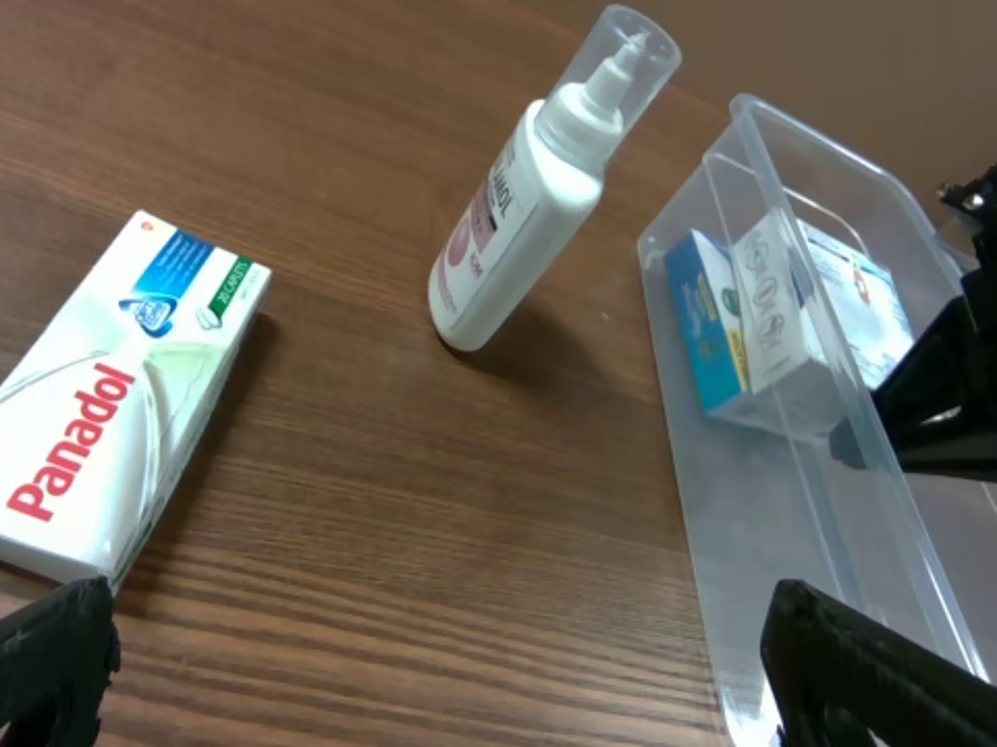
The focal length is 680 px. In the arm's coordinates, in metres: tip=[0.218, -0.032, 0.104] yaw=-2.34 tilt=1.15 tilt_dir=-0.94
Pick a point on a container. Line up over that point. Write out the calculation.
Container: pixel (966, 559)
Spot straight below the gripper: below the picture
Error right in the picture ≈ 0.283 m
Error up in the picture ≈ 0.086 m
Picture right, in the arm's axes = (cos(yaw), sin(yaw)) = (cos(-2.34), sin(-2.34)) = (-0.696, -0.718)
Picture up, in the arm's axes = (-sin(yaw), cos(yaw)) = (0.718, -0.696)
Move = error right × picture right + error up × picture up = 0.283 × (-0.696, -0.718) + 0.086 × (0.718, -0.696) = (-0.135, -0.263) m
Target = tip + move = (0.218, -0.032) + (-0.135, -0.263) = (0.083, -0.295) m
Length of the move = √((-0.135)² + (-0.263)²) = 0.296 m
Already lined up (within 0.02 m)? 0.296 ≥ 0.02, so no
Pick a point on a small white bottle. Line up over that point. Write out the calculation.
Small white bottle: pixel (536, 198)
Spot straight below the gripper: below the picture
Error right in the picture ≈ 0.048 m
Error up in the picture ≈ 0.159 m
Picture right, in the arm's axes = (cos(yaw), sin(yaw)) = (cos(-2.34), sin(-2.34)) = (-0.696, -0.718)
Picture up, in the arm's axes = (-sin(yaw), cos(yaw)) = (0.718, -0.696)
Move = error right × picture right + error up × picture up = 0.048 × (-0.696, -0.718) + 0.159 × (0.718, -0.696) = (0.081, -0.145) m
Target = tip + move = (0.218, -0.032) + (0.081, -0.145) = (0.299, -0.177) m
Length of the move = √(0.081² + (-0.145)²) = 0.166 m
Already lined up (within 0.02 m)? 0.166 ≥ 0.02, so no
